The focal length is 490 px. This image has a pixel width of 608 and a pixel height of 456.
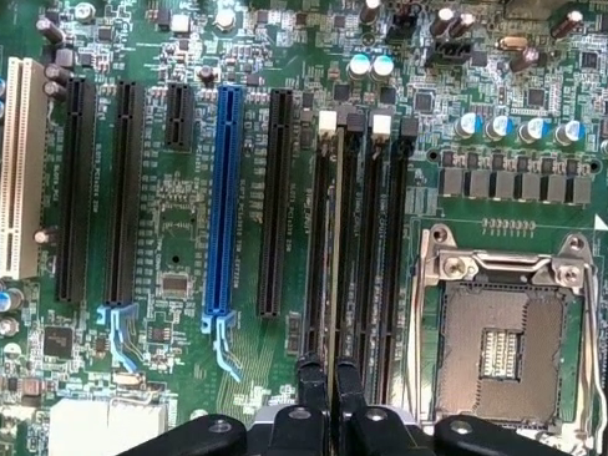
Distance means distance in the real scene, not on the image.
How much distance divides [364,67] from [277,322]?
108 mm

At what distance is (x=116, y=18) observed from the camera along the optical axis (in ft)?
0.66

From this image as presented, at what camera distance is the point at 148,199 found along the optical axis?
0.660 feet

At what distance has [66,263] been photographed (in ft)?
0.63

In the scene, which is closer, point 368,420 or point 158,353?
point 368,420

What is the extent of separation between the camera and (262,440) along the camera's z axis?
10.6 centimetres

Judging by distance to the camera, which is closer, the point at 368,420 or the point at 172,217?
the point at 368,420

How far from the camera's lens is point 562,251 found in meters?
0.20

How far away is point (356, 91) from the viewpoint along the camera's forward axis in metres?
0.20

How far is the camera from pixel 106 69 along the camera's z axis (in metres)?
0.20

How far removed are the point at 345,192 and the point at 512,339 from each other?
0.09 m

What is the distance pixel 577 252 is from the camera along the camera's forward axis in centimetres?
20.3

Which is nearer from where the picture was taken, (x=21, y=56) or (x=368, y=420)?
(x=368, y=420)

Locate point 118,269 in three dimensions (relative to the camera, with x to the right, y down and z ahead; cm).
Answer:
(-7.3, 1.7, 19.2)

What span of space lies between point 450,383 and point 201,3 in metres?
0.19

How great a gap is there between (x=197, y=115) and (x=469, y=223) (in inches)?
4.72

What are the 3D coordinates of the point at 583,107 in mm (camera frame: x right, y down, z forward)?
(114, -49, 204)

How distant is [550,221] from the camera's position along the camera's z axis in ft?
0.67

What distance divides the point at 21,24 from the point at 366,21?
0.14 meters

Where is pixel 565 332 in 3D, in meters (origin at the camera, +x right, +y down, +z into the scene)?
(0.106, 0.042, 0.201)

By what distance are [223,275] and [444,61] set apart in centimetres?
12.3
